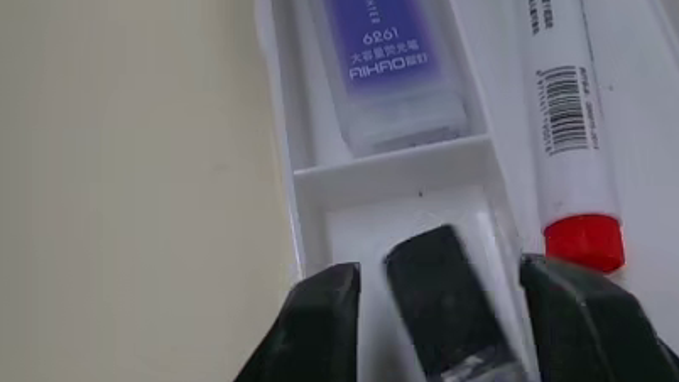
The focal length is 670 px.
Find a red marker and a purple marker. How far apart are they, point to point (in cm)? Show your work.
Red marker: pixel (576, 185), depth ≈ 12.0 cm
Purple marker: pixel (392, 73), depth ≈ 12.7 cm
Offset across the image ≈ 3.9 cm
Depth offset = 12.7 - 12.0 = 0.7 cm
Straight-line distance = √(offset across the image² + depth offset²) = √(3.9² + 0.7²) = 4.0 cm
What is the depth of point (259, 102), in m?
0.146
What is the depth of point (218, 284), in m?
0.130
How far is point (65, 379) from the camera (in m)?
0.124
